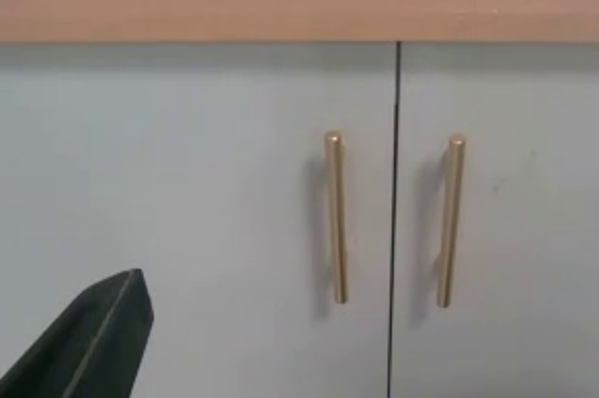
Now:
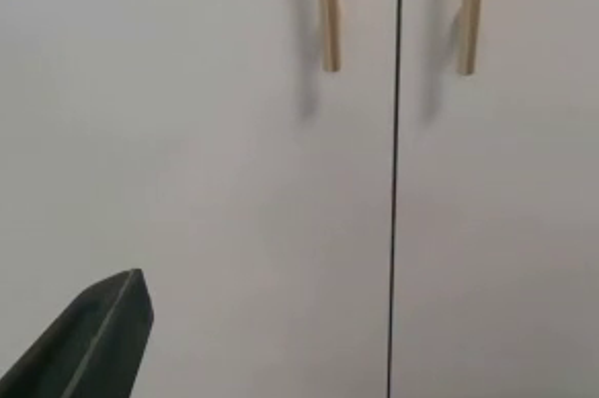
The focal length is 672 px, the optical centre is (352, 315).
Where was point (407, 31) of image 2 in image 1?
[398, 268]
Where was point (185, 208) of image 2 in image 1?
[220, 372]
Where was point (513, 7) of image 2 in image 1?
[481, 255]
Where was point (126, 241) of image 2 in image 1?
[171, 392]
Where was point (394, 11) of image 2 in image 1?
[389, 256]
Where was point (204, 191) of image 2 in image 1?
[236, 362]
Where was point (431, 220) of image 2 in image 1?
[419, 385]
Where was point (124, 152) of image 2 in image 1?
[172, 335]
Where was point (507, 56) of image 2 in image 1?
[477, 284]
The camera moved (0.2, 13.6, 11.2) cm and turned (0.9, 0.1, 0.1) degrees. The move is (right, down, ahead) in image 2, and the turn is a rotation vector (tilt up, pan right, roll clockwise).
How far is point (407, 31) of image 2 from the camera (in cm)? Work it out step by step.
Same point in image 1: (398, 268)
Lens distortion: small
Without the rotation = (398, 268) rotated by (-0.9, -0.1, -0.1) degrees = (397, 279)
Disparity in y = 279 - 31 = 248 px
Pixels from centre = 279 - 315 = -36 px
Depth = (focal length · move down - pixels from centre · move ahead) / disparity = (672 · 13.6 - (-36) · 11.2) / 248 = (9139.2 - (-403.2)) / 248 = 9542.4 / 248 = 38.5 cm
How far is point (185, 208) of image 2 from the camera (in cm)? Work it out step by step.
Same point in image 1: (220, 372)
Lens distortion: small
Without the rotation = (220, 372) rotated by (-0.9, -0.1, -0.1) degrees = (219, 383)
Disparity in y = 383 - 208 = 175 px
Pixels from centre = 383 - 315 = 68 px
Depth = (focal length · move down - pixels from centre · move ahead) / disparity = (672 · 13.6 - 68 · 11.2) / 175 = (9139.2 - 761.6) / 175 = 8377.6 / 175 = 47.9 cm
